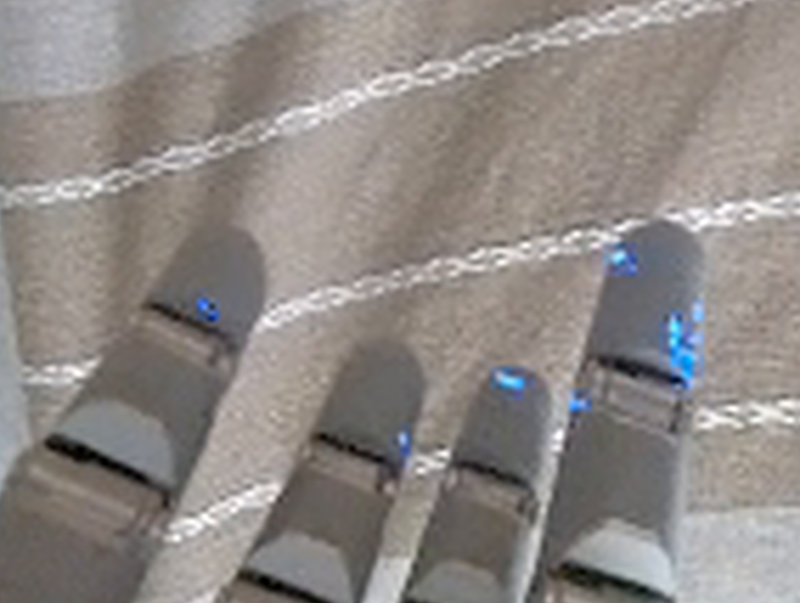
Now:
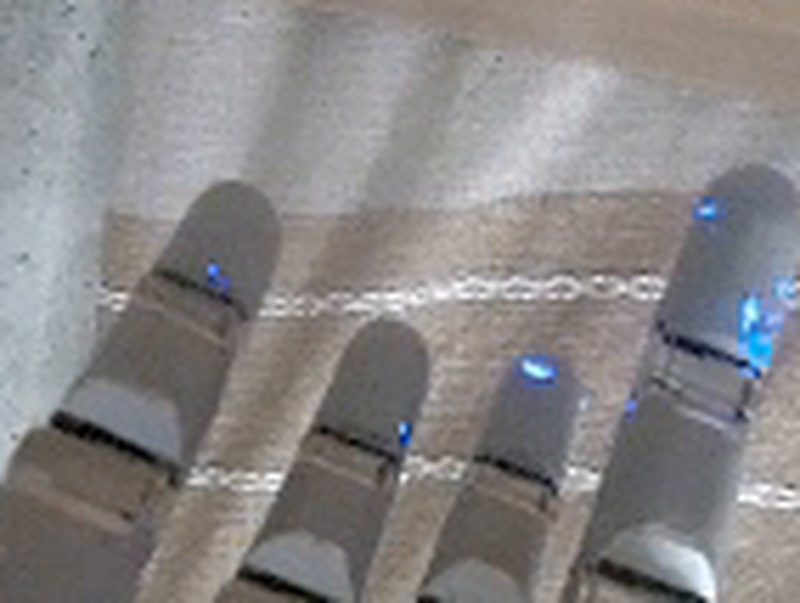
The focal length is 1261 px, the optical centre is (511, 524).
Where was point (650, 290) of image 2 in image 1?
[571, 32]
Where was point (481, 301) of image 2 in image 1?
[400, 95]
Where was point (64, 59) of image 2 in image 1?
out of view
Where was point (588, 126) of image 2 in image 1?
out of view
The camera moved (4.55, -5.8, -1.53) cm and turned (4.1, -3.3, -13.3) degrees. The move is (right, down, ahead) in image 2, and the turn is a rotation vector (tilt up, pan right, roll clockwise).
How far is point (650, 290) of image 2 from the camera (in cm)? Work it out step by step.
In image 1: (571, 32)
Lens distortion: small, but non-square pixels can throw off triangulation
Estimated depth ≈ 73.1 cm
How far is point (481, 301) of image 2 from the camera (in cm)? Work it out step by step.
In image 1: (400, 95)
Lens distortion: small, but non-square pixels can throw off triangulation
Estimated depth ≈ 77.1 cm
